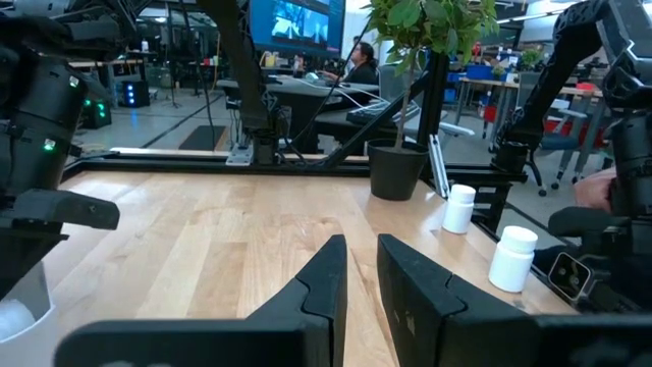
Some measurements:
[request] From this vantage point, how far off is the spot at x=468, y=236? In centimeters, please.
[reply] 53.0
[request] How much greater is the camera distance to the spot at x=362, y=165 than to the spot at x=457, y=347? In centimeters, please.
[reply] 72.7
[request] Would the spot at x=41, y=330 be farther from the viewpoint than the spot at x=275, y=50?
[reply] No.
